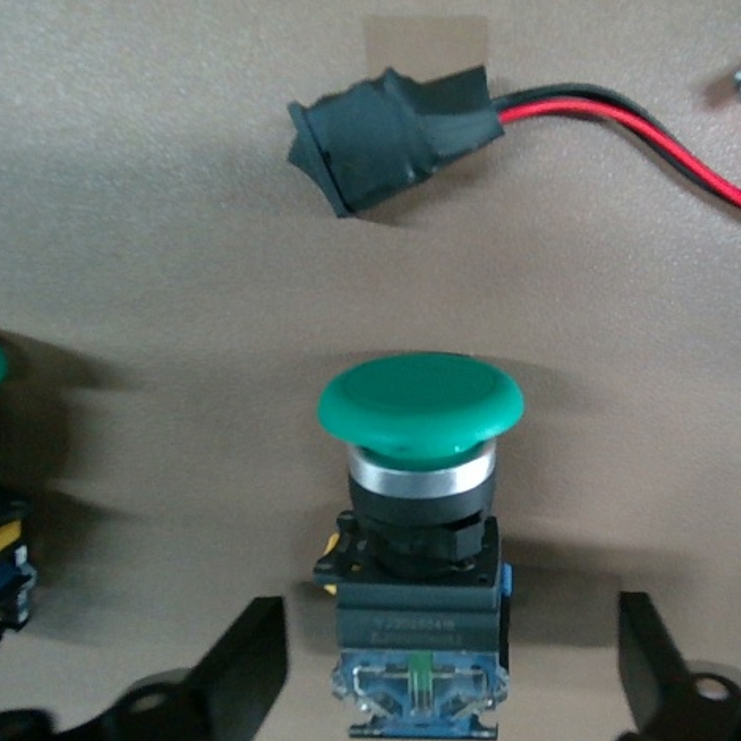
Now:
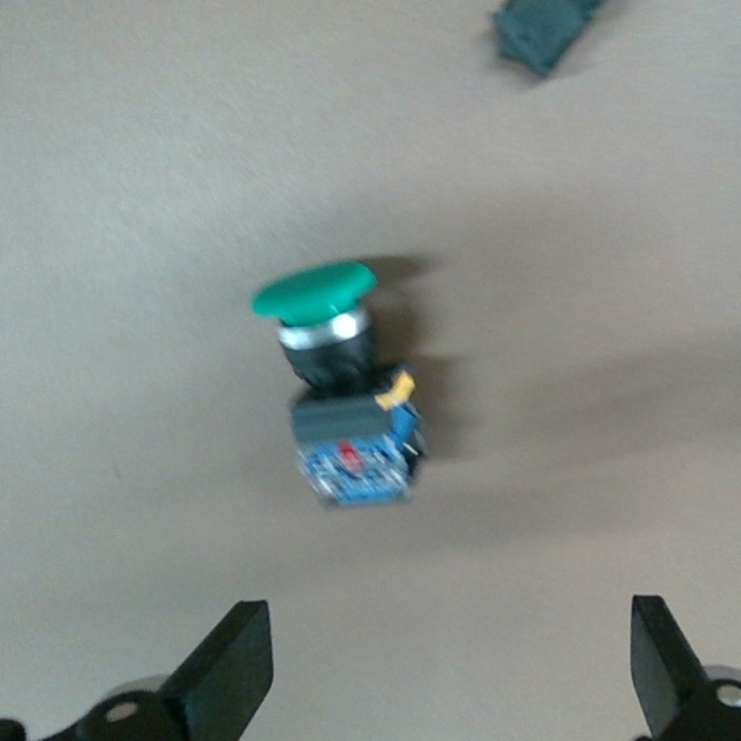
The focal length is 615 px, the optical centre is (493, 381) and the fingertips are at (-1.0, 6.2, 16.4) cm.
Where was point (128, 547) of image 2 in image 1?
out of view
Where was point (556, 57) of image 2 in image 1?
[364, 201]
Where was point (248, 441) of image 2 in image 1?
out of view
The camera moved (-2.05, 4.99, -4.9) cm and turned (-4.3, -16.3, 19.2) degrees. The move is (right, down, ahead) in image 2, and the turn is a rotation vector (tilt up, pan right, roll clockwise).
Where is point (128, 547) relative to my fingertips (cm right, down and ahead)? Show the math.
Match in image 1: out of view, so can't triangulate
Depth by eye ≈ 27.3 cm
Right of the camera ≈ -16.4 cm
Down from the camera ≈ 7.5 cm
Offset = (right, down, depth) - fingertips = (-16.4, 7.5, 27.3) - (-1.0, 6.2, 16.4) = (-15.4, 1.3, 10.9) cm
Would the fingertips close on that exact spot? no
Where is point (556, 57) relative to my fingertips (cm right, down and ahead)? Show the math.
Match in image 1: (364, 201)
Lens distortion: small
Corrected for the turn = (364, 201) rotated by (4.3, 16.3, -19.2) degrees = (478, 180)
Shift in y = 180 - 57 = 123 px
Pixels from centre = 180 - 381 = -201 px
Depth = (focal length · move down - pixels from centre · move ahead) / shift = (615 · 4.99 - (-201) · (-4.9)) / 123 = (3068.85 - 984.9) / 123 = 2083.95 / 123 = 16.9 cm
Right of the camera = (x - centre x) · depth / focal length = (556 - 493) · 16.9 / 615 = 1.7 cm
Down from the camera = (y - centre y) · depth / focal length = (57 - 381) · 16.9 / 615 = -8.9 cm
Offset = (right, down, depth) - fingertips = (1.7, -8.9, 16.9) - (-1.0, 6.2, 16.4) = (2.7, -15.1, 0.5) cm
Would the fingertips close on that exact spot? no
